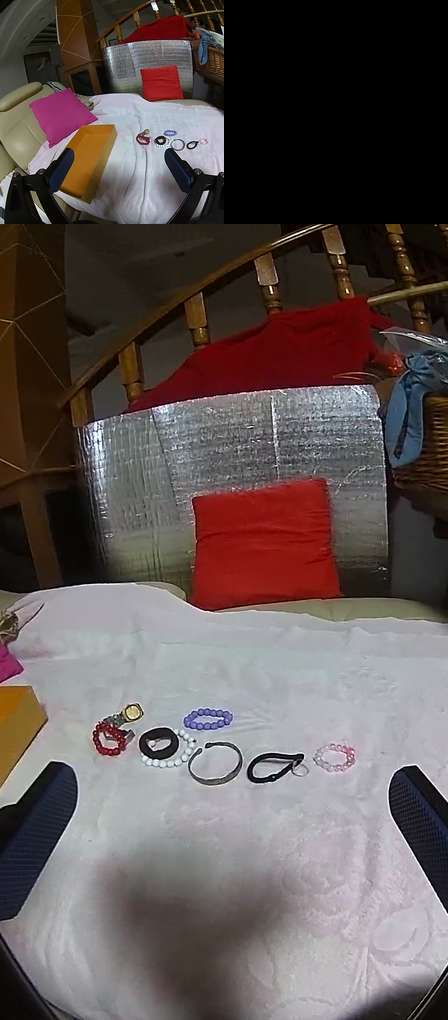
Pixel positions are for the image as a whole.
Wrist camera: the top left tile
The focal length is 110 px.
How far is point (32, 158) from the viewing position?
0.490 meters

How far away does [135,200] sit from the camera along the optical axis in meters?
0.231

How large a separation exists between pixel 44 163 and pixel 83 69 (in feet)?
3.212

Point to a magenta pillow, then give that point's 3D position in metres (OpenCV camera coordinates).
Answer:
(62, 115), at (-0.330, 0.021, 0.644)

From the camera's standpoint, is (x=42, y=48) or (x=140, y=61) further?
(x=42, y=48)

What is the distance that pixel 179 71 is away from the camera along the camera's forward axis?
927 mm

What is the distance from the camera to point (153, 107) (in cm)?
73.4

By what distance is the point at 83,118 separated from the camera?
0.709 metres

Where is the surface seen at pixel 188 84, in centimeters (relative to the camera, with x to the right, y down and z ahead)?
(85.8, -32.8, 94.6)

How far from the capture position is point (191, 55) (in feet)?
2.488

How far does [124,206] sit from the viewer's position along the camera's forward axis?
0.225 metres

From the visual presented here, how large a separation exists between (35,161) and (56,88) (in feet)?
2.537

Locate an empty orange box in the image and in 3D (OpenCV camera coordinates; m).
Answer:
(91, 155), at (-0.095, 0.191, 0.436)

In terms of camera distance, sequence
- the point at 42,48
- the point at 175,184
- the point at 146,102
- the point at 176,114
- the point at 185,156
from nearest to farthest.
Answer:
the point at 175,184
the point at 185,156
the point at 176,114
the point at 146,102
the point at 42,48

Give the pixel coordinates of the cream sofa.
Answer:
[11, 131]

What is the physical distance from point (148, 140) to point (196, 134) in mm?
248

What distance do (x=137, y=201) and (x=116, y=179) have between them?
0.111m

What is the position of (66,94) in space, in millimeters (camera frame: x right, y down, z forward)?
(-357, -141, 769)

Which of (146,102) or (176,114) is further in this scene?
(146,102)

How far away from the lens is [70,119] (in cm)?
65.5
